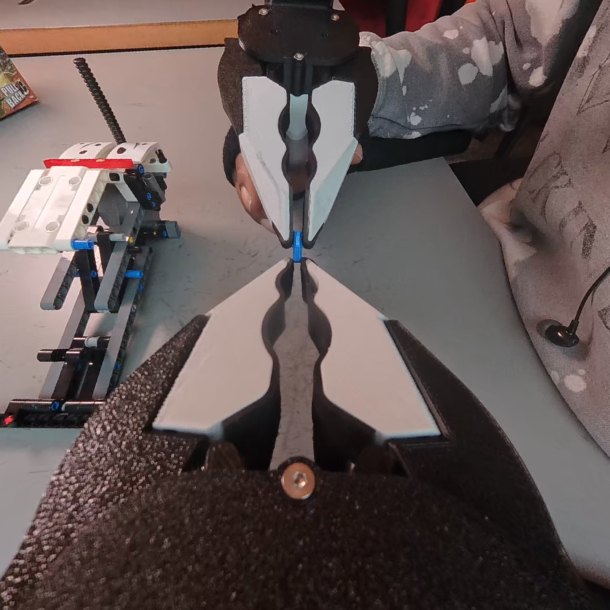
Range to the spot at 190,164 in m?
Answer:
Somewhere near 0.307 m.
Estimate depth: the spot at 179,228. Measure in m.
Answer:
Close to 0.257 m.
Depth reading at the spot at 505,174 in m?
Answer:
Somewhere near 0.315 m.
How far is the spot at 558,496 away from the spot at 503,482 in m?
Answer:
Around 0.150 m.
What is the Euclidean distance between the spot at 190,164 and the spot at 505,174 in m?
Answer:
About 0.341 m apart.
What's the depth to the spot at 503,482 in m?
Answer:
Roughly 0.058 m.
